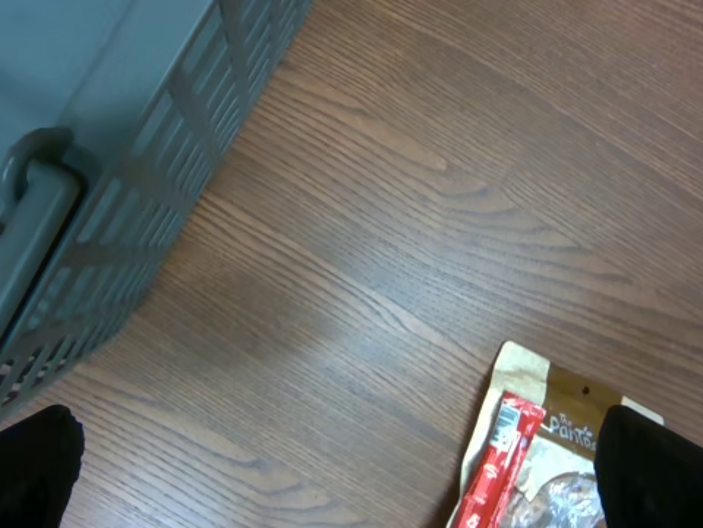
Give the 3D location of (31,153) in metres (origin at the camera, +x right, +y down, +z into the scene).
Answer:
(-0.087, -0.030, 0.125)

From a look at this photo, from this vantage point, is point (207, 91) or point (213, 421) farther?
point (213, 421)

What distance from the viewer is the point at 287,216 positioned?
384mm

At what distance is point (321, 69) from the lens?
1.282ft

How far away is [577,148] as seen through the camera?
0.41 metres

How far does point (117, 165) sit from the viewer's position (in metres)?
0.14

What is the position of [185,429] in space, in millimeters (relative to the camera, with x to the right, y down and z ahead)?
(-133, 131, 371)

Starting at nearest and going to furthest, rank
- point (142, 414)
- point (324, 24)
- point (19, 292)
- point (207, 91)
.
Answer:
point (19, 292), point (207, 91), point (142, 414), point (324, 24)

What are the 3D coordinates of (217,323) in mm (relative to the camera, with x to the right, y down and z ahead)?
(-107, 47, 375)

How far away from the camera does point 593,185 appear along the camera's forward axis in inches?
16.40

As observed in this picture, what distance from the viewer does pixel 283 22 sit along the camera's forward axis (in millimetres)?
307

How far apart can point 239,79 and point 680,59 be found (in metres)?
0.40

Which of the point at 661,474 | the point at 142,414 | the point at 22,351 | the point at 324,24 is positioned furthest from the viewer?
the point at 324,24

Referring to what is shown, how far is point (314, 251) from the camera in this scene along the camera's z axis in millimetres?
386

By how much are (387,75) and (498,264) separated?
0.18 meters

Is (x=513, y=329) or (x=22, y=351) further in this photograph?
(x=513, y=329)

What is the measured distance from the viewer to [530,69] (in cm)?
41.2

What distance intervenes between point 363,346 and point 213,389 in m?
0.12

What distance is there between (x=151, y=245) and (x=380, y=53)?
0.24 m

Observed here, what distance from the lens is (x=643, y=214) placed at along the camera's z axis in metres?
0.42

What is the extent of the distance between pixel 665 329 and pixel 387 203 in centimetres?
26.6

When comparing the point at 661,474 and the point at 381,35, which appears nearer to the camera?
the point at 661,474

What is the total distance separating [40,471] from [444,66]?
15.87 inches
